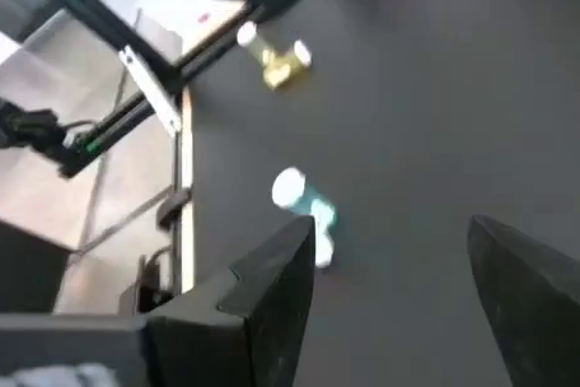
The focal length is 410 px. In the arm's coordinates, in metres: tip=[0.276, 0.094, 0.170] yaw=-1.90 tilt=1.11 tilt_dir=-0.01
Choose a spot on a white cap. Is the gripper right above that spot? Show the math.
White cap: at (289, 183)
Spot straight below the gripper: (539, 360)
Offset right in the image: about -0.145 m
Offset up in the image: about 0.136 m
Image right, in the arm's axes = (cos(yaw), sin(yaw)) = (cos(-1.90), sin(-1.90)) = (-0.323, -0.946)
Image up, in the arm's axes = (-sin(yaw), cos(yaw)) = (0.946, -0.323)
Move = offset right * image right + offset up * image up = -0.145 * (-0.323, -0.946) + 0.136 * (0.946, -0.323) = (0.175, 0.093) m
Target = tip + move = (0.276, 0.094) + (0.175, 0.093) = (0.451, 0.187) m
Distance to move = sqrt(0.175^2 + 0.093^2) = 0.198 m
Lined up (within 0.02 m)? 0.198 >= 0.02, so no
